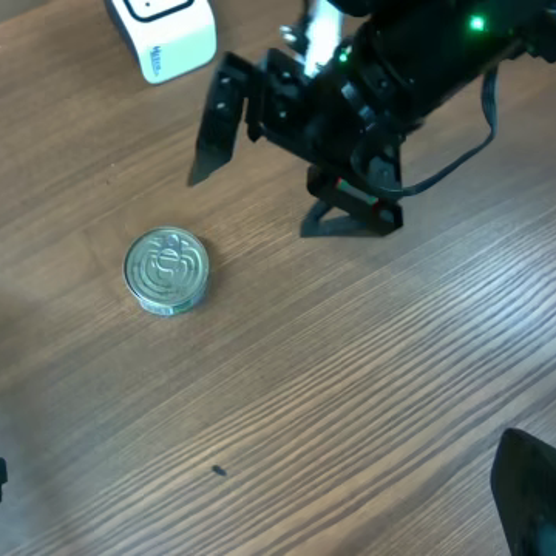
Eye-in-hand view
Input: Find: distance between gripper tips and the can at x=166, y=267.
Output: It measures 35.7 centimeters.
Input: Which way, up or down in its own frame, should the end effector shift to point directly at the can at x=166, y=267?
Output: You'd move down.
